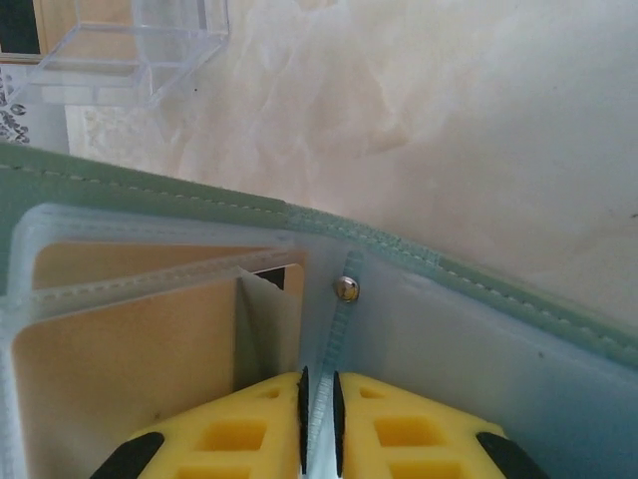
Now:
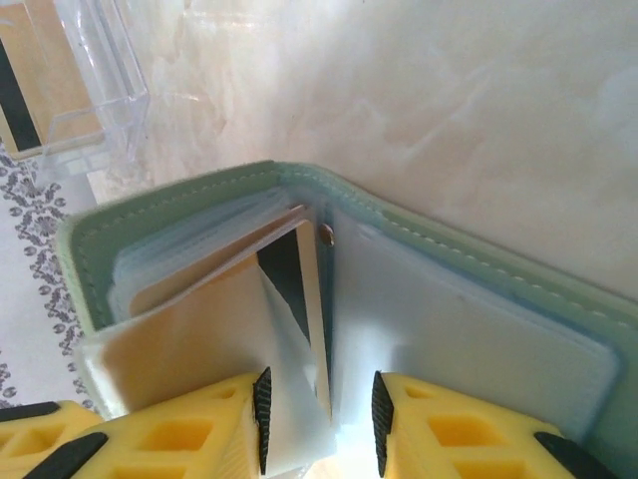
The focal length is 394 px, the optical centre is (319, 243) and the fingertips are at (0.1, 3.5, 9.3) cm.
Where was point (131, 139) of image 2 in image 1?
[166, 83]
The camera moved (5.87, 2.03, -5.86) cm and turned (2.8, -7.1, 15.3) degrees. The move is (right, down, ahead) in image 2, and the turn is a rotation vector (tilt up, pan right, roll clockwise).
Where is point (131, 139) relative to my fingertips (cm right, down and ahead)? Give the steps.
Match in image 1: (166, 83)
Lens distortion: small
Corrected for the turn = (166, 83) rotated by (-2.8, 7.1, -15.3) degrees = (190, 148)
Disparity in x = 190 - 131 = 59 px
Pixels from centre = 190 - 319 = -129 px
Depth = (focal length * move right - pixels from centre * move ahead) / disparity = (394 * 5.87 - (-129) * (-5.86)) / 59 = (2312.78 - 755.94) / 59 = 1556.84 / 59 = 26.4 cm
Right of the camera ≈ -12.7 cm
Down from the camera ≈ -7.1 cm
From the fingertips = (right, down, depth) - fingertips = (-12.7, -7.1, 26.4) - (0.1, 3.5, 9.3) = (-12.8, -10.6, 17.1) cm
Would the fingertips close on that exact spot? no
